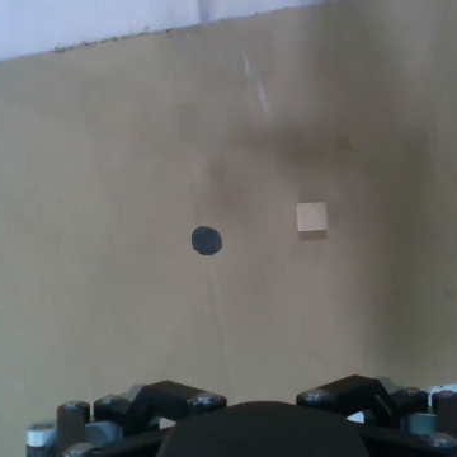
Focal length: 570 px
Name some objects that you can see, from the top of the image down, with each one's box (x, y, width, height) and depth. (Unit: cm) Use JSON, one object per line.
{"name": "wooden block", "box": [297, 202, 31, 30], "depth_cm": 40.1}
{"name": "black round disc", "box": [192, 226, 30, 29], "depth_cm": 41.6}

